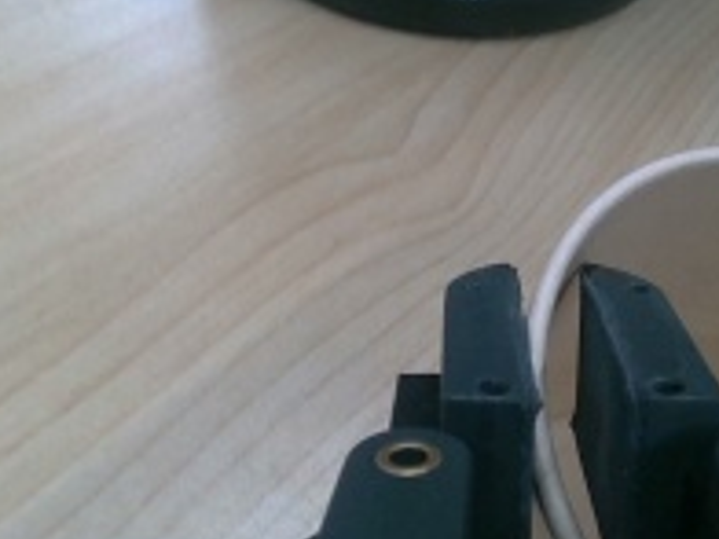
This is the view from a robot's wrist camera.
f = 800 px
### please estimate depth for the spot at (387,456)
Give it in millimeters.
73mm

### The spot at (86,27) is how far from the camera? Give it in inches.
9.9in

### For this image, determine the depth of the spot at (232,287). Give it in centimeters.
19.9cm

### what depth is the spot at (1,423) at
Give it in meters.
0.177m

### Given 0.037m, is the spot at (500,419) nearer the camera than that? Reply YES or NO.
NO

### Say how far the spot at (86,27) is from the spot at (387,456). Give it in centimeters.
21.5cm

